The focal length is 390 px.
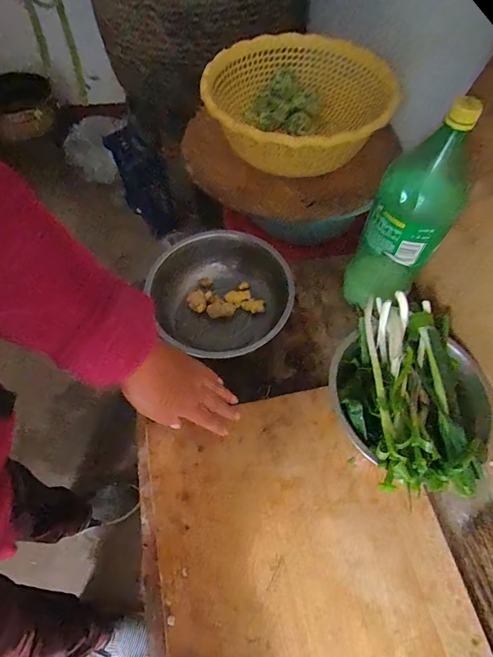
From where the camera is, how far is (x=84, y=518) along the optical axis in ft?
3.094

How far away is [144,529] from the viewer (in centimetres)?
49.4

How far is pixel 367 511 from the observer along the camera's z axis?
49.0 cm

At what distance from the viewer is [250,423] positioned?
1.782ft

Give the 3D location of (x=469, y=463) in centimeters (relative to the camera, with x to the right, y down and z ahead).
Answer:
(24.3, 14.7, 41.8)

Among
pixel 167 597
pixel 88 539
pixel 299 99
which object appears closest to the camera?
pixel 167 597

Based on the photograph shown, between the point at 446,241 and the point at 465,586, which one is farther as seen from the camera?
the point at 446,241

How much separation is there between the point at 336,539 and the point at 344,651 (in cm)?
11.0

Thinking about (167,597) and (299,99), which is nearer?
(167,597)

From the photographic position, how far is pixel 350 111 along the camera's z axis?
2.940 feet

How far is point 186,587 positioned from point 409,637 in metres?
0.257

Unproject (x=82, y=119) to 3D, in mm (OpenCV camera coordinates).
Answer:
(-626, -796, 1501)

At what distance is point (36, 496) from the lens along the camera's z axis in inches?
34.57

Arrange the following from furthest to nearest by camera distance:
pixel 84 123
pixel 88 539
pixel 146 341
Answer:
pixel 84 123 → pixel 88 539 → pixel 146 341

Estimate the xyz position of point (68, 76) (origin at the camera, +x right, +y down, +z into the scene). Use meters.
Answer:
(-0.603, -0.852, 1.334)

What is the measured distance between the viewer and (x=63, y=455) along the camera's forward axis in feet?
3.918

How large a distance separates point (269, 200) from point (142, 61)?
844 mm

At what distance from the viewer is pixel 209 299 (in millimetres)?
672

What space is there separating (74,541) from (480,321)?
1.113 metres

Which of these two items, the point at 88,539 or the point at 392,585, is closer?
the point at 392,585

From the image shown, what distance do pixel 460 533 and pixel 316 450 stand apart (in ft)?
0.672

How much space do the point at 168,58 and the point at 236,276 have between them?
90.0cm

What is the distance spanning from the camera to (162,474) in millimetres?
515
